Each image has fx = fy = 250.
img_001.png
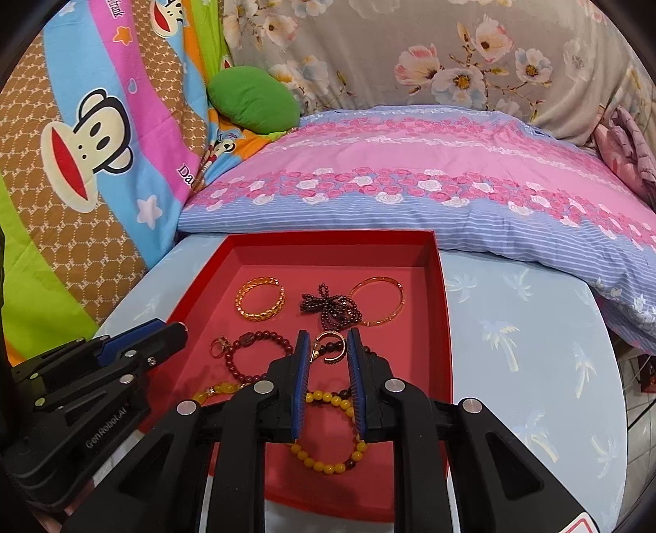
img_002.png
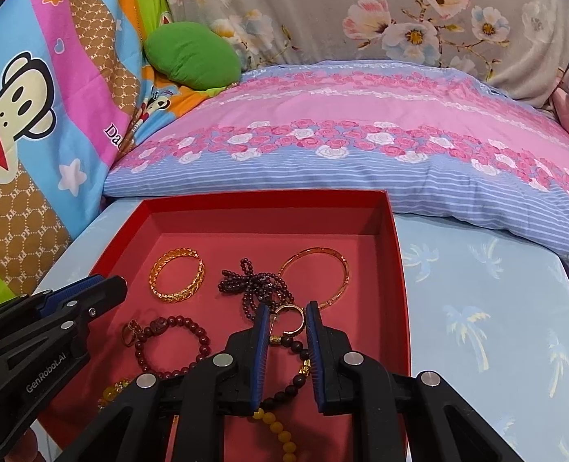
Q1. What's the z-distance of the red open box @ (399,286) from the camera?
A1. I'd estimate 127 millimetres.

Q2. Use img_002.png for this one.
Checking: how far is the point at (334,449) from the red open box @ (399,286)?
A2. Close to 102 millimetres.

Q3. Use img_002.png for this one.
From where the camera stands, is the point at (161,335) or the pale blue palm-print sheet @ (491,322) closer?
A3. The pale blue palm-print sheet @ (491,322) is in front.

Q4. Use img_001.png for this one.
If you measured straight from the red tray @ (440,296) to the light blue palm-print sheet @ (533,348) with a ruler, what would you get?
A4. I get 110 millimetres.

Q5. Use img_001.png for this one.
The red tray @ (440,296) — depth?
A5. The camera is 189 millimetres from the red tray @ (440,296).

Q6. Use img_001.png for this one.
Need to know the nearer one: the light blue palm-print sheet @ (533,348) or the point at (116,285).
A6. It's the light blue palm-print sheet @ (533,348).

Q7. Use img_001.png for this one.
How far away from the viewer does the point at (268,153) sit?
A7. Roughly 596 millimetres.

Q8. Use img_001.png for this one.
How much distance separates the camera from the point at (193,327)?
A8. I'd estimate 237 millimetres.

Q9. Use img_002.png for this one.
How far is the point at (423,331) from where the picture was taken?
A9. It's 144 millimetres away.

